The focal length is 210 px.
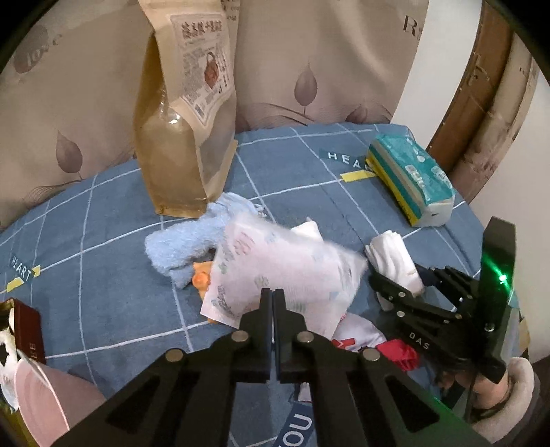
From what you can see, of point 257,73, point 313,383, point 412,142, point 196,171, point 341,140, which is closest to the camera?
point 313,383

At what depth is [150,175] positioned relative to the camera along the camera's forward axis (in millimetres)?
179

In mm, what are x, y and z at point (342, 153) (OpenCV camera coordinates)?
(125, -148, 337)

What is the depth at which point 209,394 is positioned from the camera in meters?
0.047

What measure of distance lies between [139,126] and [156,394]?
18.5 centimetres

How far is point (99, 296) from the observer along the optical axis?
6.45 inches

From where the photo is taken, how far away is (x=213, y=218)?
18.3 cm

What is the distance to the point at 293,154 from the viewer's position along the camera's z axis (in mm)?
317

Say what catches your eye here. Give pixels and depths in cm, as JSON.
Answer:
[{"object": "white printed pouch", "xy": [285, 271], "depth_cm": 12.5}, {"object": "brown snack bag", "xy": [182, 137], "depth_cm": 14.7}]

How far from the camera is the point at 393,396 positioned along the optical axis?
47 millimetres

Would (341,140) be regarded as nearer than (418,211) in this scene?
No

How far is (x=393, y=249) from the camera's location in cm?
19.8

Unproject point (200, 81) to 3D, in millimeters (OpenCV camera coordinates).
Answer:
(-67, -148, 153)

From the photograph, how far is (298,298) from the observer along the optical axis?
0.125 m

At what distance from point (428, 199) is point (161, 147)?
0.314 m

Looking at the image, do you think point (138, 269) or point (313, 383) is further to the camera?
point (138, 269)

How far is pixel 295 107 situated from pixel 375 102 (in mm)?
205
